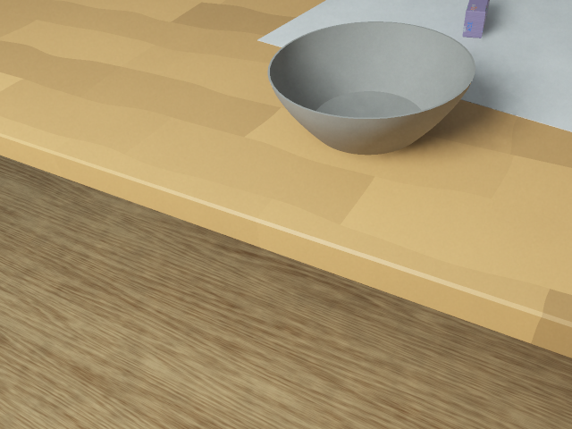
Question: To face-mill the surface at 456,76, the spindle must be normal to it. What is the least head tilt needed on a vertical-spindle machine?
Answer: 61°.

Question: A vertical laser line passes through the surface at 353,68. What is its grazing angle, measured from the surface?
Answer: 35°.

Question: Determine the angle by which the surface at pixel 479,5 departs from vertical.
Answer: 90°.

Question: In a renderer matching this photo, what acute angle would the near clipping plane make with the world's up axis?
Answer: 42°.

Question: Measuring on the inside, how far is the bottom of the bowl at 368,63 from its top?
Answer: 51 mm.

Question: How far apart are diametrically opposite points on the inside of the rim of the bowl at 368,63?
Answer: 156 mm.

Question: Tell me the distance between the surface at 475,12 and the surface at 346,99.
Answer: 177 mm.

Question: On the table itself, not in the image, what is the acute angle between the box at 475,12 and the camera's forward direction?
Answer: 24°.

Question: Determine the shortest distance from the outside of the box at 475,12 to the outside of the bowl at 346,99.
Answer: 110 mm.

